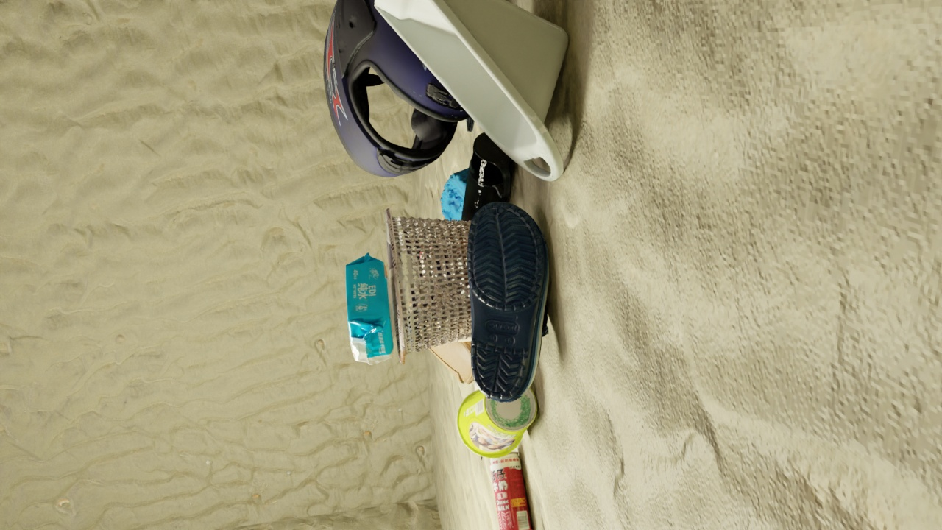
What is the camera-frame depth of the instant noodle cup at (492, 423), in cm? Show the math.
Edge pixels: (456, 417), (536, 417)
Physical size parallel to the image plane: about 11.9 cm
Size in pixels = 536 - 456 = 80 px
Focal length: about 680 px
Distance = focal length * physical size / size in pixels = 680 * 11.9 / 80 = 101.2 cm
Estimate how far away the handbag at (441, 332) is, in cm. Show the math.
Edge pixels: (465, 275), (465, 382)
Physical size parallel to the image plane: about 21.7 cm
Size in pixels = 382 - 275 = 107 px
Distance = focal length * physical size / size in pixels = 680 * 21.7 / 107 = 137.9 cm
